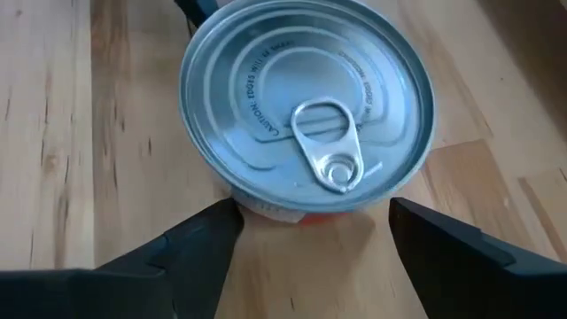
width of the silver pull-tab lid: 1.8 cm
